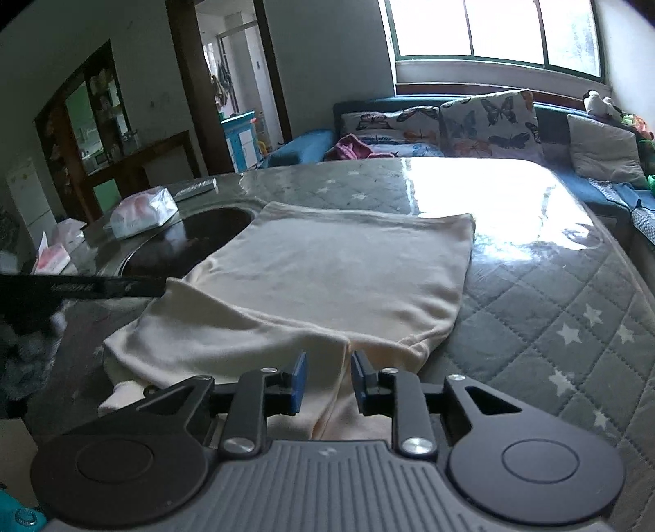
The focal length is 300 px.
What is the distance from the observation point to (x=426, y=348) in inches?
7.39

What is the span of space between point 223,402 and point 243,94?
4958 millimetres

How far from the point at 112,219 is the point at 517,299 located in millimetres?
676

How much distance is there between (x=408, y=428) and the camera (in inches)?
2.61

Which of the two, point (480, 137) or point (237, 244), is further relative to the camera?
point (480, 137)

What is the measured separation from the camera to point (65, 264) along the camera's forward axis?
50.5cm

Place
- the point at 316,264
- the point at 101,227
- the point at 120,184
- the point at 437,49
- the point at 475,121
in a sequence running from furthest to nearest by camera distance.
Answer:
the point at 120,184
the point at 437,49
the point at 475,121
the point at 101,227
the point at 316,264

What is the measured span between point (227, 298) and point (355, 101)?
76.50 inches

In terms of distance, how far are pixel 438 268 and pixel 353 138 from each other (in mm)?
1547

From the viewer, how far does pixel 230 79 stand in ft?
11.615

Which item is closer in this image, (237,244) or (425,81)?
(237,244)

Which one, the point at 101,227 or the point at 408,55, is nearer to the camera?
the point at 101,227

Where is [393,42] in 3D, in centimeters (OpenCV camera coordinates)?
(57.9, -211.0, 202.3)

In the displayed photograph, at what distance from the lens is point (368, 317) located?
0.756 ft

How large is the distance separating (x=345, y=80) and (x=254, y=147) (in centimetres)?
217.3

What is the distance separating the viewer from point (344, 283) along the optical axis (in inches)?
10.55

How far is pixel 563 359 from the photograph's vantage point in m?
0.164

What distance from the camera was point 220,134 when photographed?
244.7 centimetres

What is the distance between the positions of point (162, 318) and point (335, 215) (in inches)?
9.51

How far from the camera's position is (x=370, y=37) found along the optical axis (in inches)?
59.76

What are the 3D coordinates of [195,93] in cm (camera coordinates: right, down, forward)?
(-112.8, -161.4, 207.4)

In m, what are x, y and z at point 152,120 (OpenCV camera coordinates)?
(-1.686, -1.550, 2.275)

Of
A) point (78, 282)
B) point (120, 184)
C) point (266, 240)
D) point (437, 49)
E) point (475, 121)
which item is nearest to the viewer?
point (78, 282)
